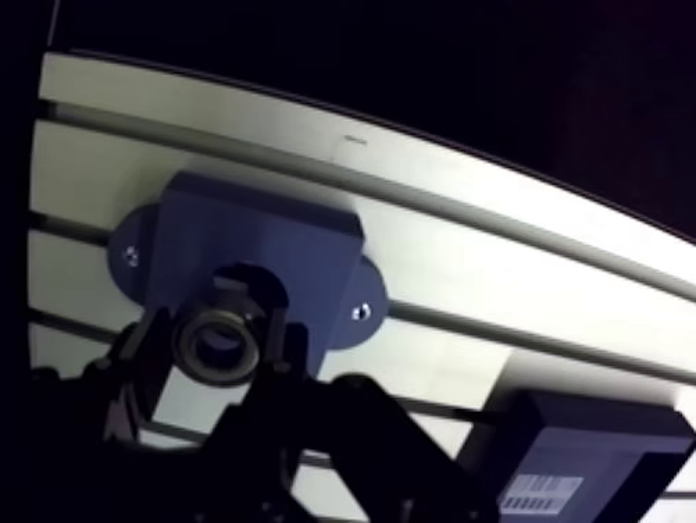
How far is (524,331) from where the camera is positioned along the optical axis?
255mm

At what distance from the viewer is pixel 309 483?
276mm

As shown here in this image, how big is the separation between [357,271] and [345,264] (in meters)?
0.021

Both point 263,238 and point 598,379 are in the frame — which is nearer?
point 263,238

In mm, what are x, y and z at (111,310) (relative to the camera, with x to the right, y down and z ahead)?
(-107, 22, 225)

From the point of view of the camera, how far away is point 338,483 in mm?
278

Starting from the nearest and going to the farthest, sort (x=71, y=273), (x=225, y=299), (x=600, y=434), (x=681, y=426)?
(x=225, y=299) → (x=71, y=273) → (x=600, y=434) → (x=681, y=426)

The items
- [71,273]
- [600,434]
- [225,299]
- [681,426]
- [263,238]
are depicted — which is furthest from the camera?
[681,426]

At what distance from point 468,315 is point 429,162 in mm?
74

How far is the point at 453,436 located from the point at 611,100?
184 mm

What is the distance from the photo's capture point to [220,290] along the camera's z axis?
0.173 metres

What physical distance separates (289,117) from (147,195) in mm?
66

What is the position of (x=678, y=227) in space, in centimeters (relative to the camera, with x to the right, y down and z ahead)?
(16.8, -1.8, 23.2)

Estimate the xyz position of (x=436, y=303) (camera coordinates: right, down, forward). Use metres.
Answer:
(0.040, 0.019, 0.235)

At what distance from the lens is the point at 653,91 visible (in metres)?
0.202

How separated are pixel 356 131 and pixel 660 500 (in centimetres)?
35.1

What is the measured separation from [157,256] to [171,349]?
1.57 inches

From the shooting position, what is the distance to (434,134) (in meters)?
0.206

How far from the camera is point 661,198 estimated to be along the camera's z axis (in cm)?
22.4

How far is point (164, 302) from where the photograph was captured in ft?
0.643

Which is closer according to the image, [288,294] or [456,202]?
[288,294]

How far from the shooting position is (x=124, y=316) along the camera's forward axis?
0.743ft

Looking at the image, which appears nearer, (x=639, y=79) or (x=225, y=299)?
(x=225, y=299)
